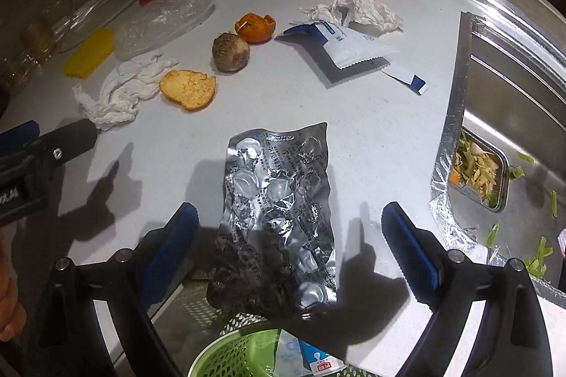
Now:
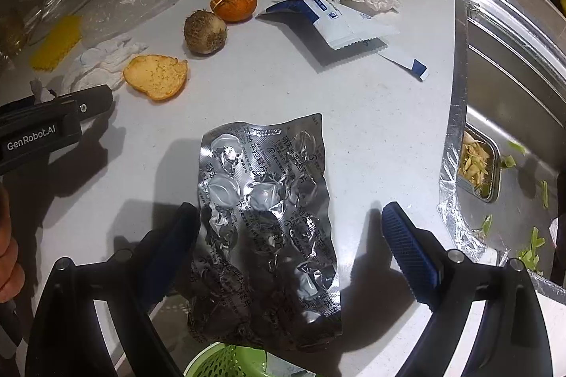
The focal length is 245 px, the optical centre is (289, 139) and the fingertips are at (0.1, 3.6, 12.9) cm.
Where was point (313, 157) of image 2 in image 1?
[318, 157]
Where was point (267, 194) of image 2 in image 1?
[281, 187]
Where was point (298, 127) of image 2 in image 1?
[307, 134]
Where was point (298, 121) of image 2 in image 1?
[308, 128]
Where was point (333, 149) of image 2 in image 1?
[337, 152]
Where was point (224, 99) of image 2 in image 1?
[248, 110]
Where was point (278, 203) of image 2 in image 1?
[290, 195]
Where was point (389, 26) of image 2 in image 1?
[391, 46]
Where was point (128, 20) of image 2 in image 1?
[159, 37]
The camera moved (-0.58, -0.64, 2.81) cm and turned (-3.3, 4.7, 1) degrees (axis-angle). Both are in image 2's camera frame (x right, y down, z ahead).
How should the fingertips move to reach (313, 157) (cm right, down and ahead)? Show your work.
Match in image 1: (318, 157)
Lens distortion: small
Corrected for the turn = (318, 157) rotated by (3.3, -4.7, -1) degrees = (298, 142)
Shift in x = 298 - 313 = -15 px
Pixels from centre = 298 - 289 = 9 px
Depth = (focal length · move right - pixels from centre · move ahead) / shift = (245 · (-0.58) - 9 · 2.81) / (-15) = (-142.1 - 25.29) / (-15) = -167.39 / (-15) = 11.2 cm
Right of the camera = (x - centre x) · depth / focal length = (313 - 289) · 11.2 / 245 = 1.1 cm
Down from the camera = (y - centre y) · depth / focal length = (157 - 139) · 11.2 / 245 = 0.8 cm
Offset = (right, down, depth) - fingertips = (1.1, 0.8, 11.2) - (0.1, 3.6, 12.9) = (1.0, -2.8, -1.7) cm
Between the fingers? no
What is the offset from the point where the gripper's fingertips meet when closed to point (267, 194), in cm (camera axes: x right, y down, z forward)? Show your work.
Match in image 1: (281, 187)
Lens distortion: small
Corrected for the turn = (281, 187) rotated by (3.3, -4.7, -1) degrees = (262, 173)
Shift in y = 173 - 194 = -21 px
Pixels from centre = 173 - 139 = 34 px
Depth = (focal length · move down - pixels from centre · move ahead) / shift = (245 · (-0.64) - 34 · 2.81) / (-21) = (-156.8 - 95.54) / (-21) = -252.34 / (-21) = 12.0 cm
Right of the camera = (x - centre x) · depth / focal length = (267 - 289) · 12.0 / 245 = -1.1 cm
Down from the camera = (y - centre y) · depth / focal length = (194 - 139) · 12.0 / 245 = 2.7 cm
Offset = (right, down, depth) - fingertips = (-1.1, 2.7, 12.0) - (0.1, 3.6, 12.9) = (-1.2, -0.9, -0.9) cm
Between the fingers? maybe
